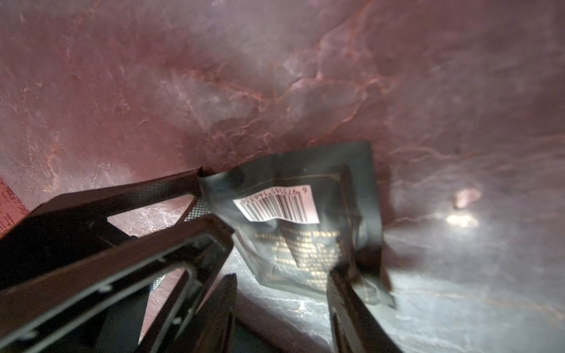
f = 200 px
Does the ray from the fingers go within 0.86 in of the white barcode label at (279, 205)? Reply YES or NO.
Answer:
NO
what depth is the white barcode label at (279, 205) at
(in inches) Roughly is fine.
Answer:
4 in
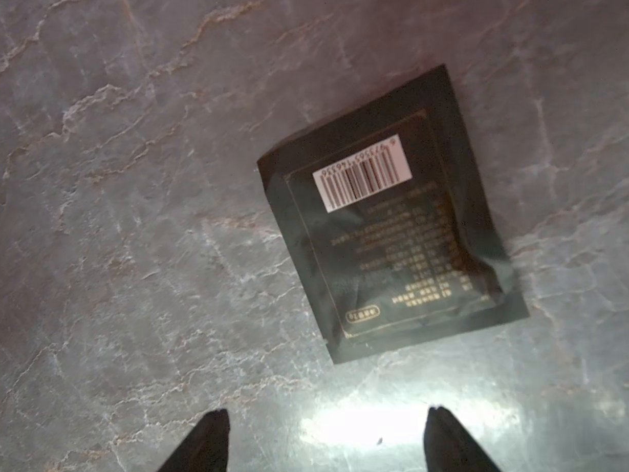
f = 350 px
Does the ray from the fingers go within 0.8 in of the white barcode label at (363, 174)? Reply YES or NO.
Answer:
NO
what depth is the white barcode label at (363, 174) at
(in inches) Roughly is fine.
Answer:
5 in
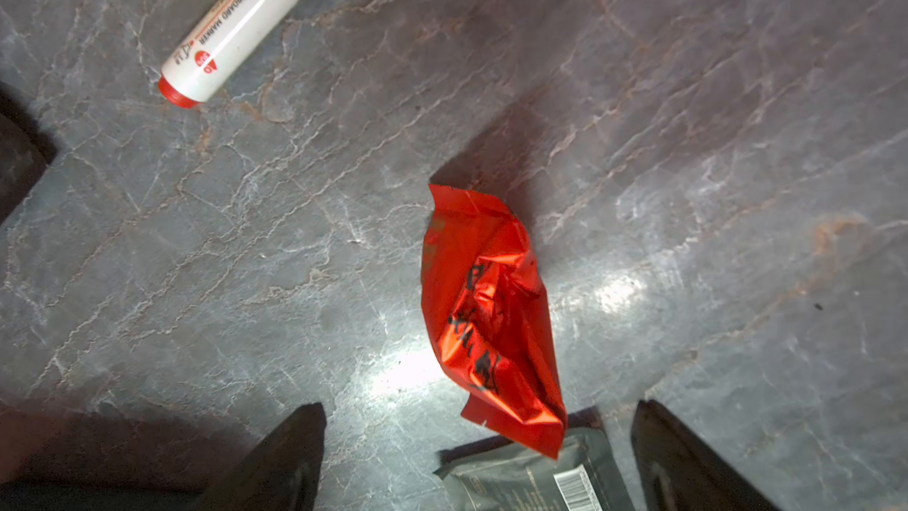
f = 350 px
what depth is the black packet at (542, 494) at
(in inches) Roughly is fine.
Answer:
7 in
